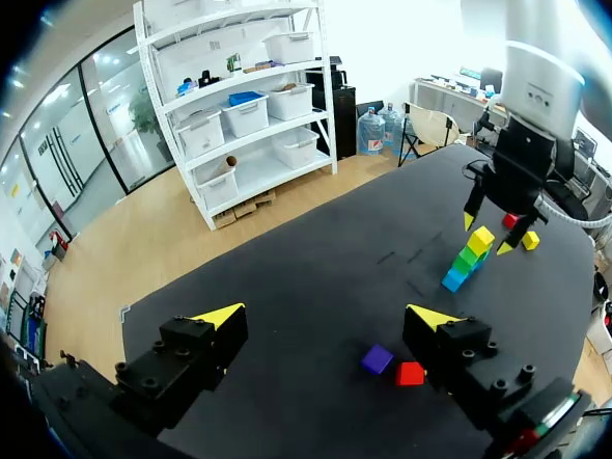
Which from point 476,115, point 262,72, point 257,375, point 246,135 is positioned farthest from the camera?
point 476,115

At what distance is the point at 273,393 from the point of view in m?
0.230

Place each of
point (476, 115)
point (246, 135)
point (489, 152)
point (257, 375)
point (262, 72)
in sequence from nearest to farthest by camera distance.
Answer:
point (257, 375) → point (262, 72) → point (246, 135) → point (489, 152) → point (476, 115)

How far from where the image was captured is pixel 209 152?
1.220 metres

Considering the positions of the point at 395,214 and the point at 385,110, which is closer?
the point at 395,214

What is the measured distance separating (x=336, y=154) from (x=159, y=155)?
254.6 cm

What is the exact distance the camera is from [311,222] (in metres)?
0.439

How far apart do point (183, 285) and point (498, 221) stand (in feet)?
2.292

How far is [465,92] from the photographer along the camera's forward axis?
1.499 m

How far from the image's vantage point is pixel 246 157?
1807 millimetres

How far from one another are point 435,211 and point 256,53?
171.7cm

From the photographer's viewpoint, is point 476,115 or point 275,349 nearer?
point 275,349

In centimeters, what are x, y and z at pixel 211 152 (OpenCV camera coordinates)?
(-60.0, -47.7, 121.5)

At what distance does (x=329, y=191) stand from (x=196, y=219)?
113.4cm

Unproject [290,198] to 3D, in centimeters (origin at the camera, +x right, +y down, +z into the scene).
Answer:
(-11.8, -23.8, 169.2)

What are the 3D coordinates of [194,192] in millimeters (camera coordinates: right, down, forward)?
(-759, -245, 1330)

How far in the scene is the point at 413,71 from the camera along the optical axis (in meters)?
1.952

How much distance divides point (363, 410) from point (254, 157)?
1.936 meters

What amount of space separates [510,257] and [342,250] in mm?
361

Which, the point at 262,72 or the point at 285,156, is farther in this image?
the point at 285,156

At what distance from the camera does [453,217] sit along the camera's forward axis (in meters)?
0.395

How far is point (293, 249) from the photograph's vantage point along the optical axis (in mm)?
398

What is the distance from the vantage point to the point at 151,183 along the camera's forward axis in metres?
2.380
